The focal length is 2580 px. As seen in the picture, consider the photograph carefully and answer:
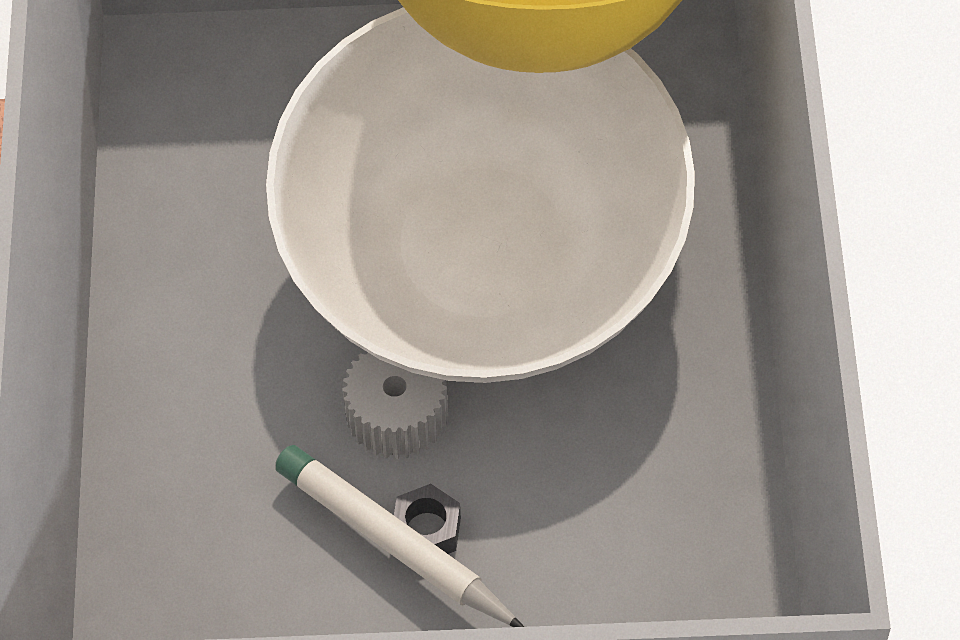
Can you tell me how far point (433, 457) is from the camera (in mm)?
1059

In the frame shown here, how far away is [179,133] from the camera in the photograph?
114.6 cm

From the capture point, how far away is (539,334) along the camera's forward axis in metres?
1.064

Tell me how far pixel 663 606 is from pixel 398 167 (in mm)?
221

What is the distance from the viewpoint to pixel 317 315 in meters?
1.096

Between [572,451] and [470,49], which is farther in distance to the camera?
[572,451]

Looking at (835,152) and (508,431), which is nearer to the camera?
(508,431)

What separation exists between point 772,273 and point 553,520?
13.9 cm

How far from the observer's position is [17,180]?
93.7 centimetres

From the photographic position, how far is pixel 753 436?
3.483 feet

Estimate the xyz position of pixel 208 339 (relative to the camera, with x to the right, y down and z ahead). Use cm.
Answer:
(-11.5, 0.8, 109.0)

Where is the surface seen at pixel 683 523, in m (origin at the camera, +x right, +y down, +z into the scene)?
(0.082, 0.082, 1.042)

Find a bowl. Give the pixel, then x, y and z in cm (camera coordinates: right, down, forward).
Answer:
(477,202), at (-0.1, -5.0, 109.6)

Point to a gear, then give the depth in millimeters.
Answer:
(393,407), 1045 millimeters

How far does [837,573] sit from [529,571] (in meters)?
0.160

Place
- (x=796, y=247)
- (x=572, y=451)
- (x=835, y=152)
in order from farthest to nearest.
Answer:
(x=835, y=152) → (x=572, y=451) → (x=796, y=247)

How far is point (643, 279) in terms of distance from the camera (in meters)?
1.046

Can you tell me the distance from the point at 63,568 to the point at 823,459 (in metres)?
0.298

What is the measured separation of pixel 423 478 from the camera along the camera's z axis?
3.459 ft
